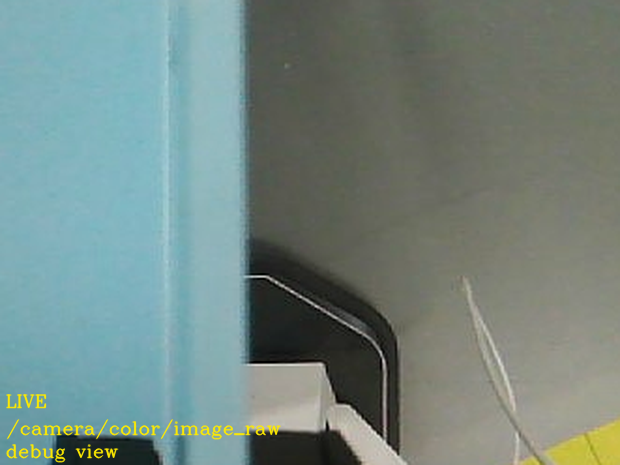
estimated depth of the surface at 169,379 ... 20.1cm
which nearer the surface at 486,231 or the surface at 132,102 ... the surface at 132,102
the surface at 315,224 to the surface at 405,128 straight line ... 14.2cm
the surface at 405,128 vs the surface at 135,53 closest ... the surface at 135,53
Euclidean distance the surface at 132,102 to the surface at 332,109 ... 82.5cm
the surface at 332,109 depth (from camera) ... 102.4cm
